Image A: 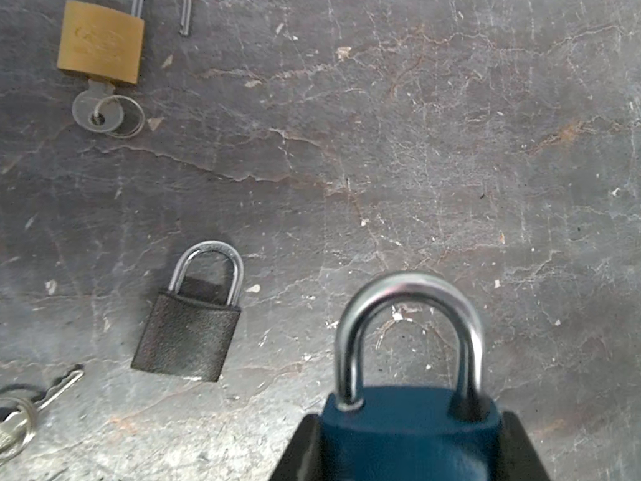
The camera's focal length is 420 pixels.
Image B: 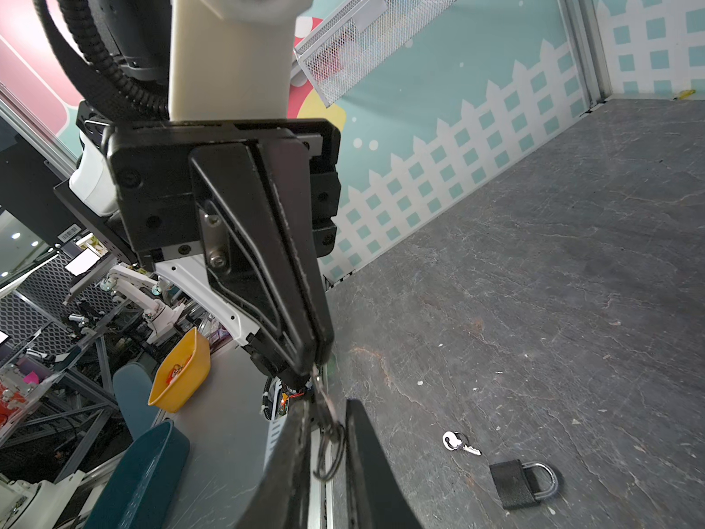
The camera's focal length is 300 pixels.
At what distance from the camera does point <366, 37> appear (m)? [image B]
Approx. 0.470 metres.
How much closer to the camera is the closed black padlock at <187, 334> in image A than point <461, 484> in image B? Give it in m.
0.136 metres.
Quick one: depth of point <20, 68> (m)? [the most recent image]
Approx. 0.525 metres.
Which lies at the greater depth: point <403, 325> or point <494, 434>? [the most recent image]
Point <403, 325>.
